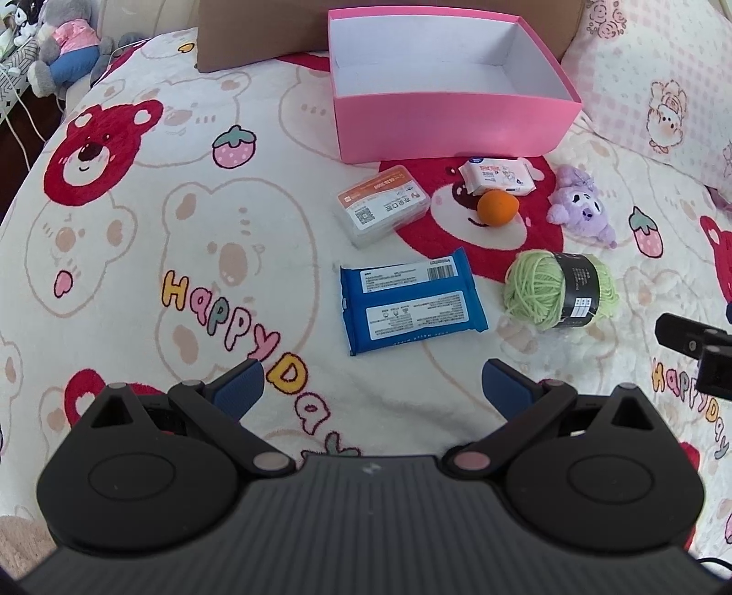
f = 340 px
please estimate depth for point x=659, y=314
Somewhere near 31.6 cm.
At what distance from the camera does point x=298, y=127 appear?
Depth: 40.6 cm.
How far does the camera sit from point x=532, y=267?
Looks like 27.8 cm.
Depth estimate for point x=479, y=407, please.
It's about 28.4 cm away.
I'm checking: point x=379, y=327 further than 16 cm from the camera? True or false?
True.
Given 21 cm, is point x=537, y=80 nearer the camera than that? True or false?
False.
